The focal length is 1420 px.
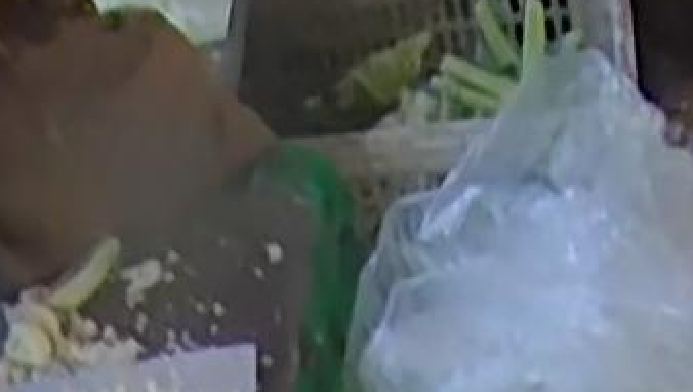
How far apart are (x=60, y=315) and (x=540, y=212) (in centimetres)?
27.3

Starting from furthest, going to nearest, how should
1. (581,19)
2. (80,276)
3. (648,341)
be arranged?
(581,19) → (80,276) → (648,341)

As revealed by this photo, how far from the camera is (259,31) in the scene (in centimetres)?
120.7

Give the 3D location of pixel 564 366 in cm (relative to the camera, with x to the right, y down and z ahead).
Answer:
(11.3, 8.8, 72.5)

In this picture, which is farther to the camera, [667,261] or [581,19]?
[581,19]

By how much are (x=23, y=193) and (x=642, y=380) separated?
1.164 feet

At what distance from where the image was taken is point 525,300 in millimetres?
752

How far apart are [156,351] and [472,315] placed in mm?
171

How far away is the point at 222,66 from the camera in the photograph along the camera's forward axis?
0.988 metres

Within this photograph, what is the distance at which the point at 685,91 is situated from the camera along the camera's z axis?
3.782 ft

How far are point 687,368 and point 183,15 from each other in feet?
1.533

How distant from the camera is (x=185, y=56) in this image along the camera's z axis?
2.761ft

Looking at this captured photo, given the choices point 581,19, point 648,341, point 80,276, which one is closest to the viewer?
point 648,341

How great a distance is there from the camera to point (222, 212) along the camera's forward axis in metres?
0.816

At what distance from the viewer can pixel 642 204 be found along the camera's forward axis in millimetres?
788

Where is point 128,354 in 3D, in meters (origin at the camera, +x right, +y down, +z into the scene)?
(-0.117, 0.085, 0.764)

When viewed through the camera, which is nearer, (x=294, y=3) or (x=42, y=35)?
(x=42, y=35)

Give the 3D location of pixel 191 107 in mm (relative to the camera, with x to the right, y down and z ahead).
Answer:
(-92, -52, 852)

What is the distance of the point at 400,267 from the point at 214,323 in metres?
0.109

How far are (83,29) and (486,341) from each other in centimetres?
28.8

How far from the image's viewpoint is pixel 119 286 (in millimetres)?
804

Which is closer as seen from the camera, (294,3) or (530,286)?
(530,286)

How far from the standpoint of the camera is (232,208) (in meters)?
0.817
